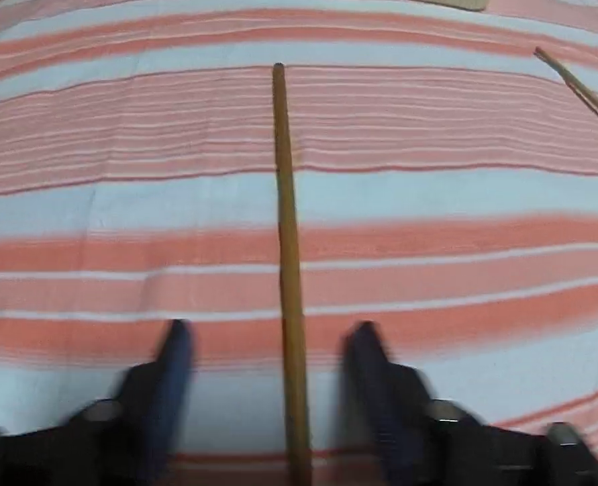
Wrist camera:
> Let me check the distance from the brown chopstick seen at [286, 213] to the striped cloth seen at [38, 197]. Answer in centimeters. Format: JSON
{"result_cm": 10.8}
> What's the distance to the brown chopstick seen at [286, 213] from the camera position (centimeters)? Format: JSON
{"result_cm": 15.5}
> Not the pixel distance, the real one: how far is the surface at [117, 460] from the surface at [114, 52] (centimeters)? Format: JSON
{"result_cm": 23.7}
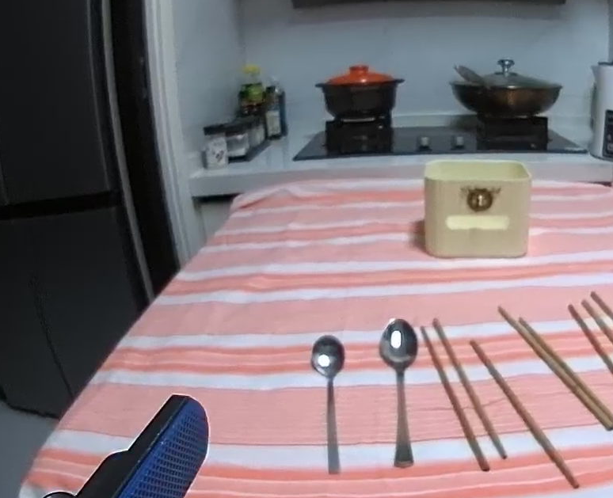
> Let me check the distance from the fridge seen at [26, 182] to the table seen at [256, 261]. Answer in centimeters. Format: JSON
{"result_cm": 88.2}
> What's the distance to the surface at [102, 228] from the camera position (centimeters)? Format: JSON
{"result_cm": 121.8}
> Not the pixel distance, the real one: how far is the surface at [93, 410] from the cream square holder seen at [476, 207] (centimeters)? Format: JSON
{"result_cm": 57.8}
